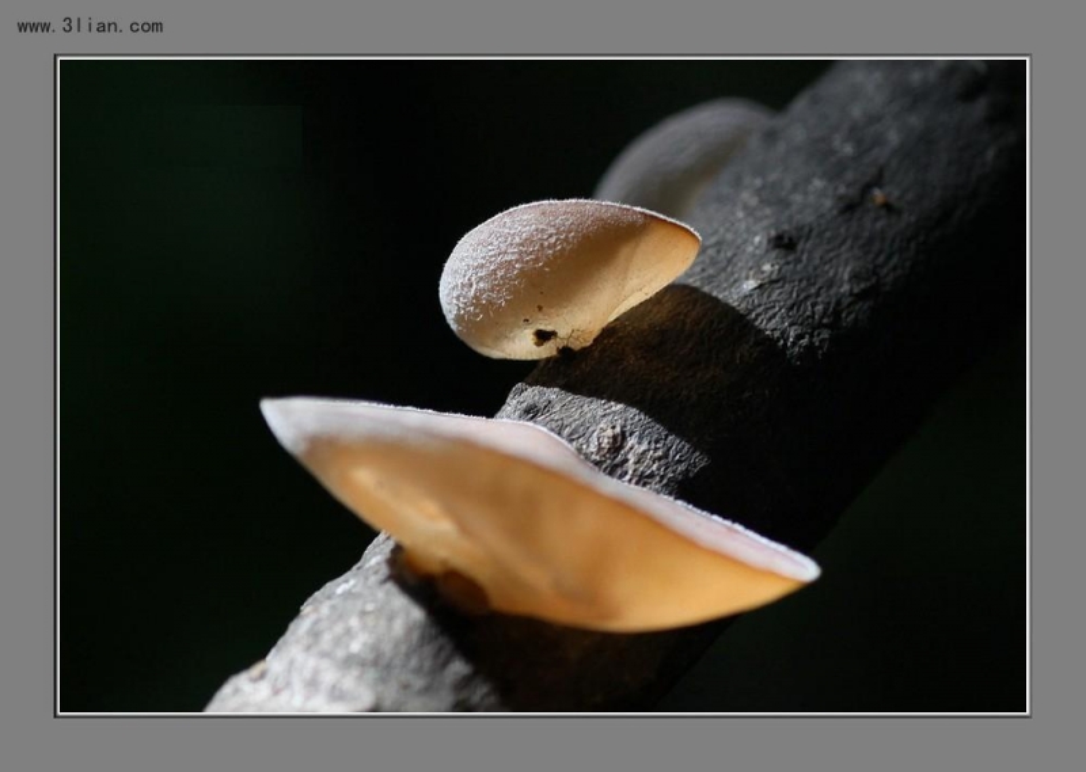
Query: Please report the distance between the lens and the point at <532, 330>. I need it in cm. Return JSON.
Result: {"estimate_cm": 16.3}
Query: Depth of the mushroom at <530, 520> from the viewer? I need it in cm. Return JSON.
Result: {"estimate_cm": 13.0}
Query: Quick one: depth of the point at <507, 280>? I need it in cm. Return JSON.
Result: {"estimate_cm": 15.7}
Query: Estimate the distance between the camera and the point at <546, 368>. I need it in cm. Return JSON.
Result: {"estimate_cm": 16.6}
